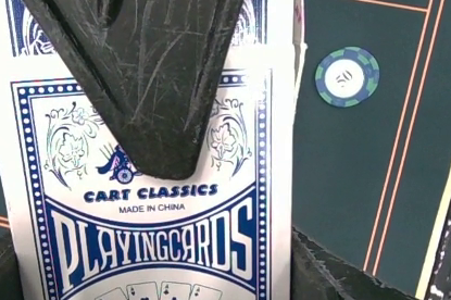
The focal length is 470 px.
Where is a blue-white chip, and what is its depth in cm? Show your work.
Pixel: (348, 67)
Endpoints: (318, 91), (377, 62)
Size in pixels = sqrt((377 - 318)^2 + (91 - 62)^2) = 66 px
Physical size: about 4.6 cm
Distance from the camera = focal length * physical size / size in pixels = 470 * 4.6 / 66 = 32.8 cm
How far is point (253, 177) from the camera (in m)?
0.103
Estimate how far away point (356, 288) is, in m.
0.088
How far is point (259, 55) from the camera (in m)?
0.095
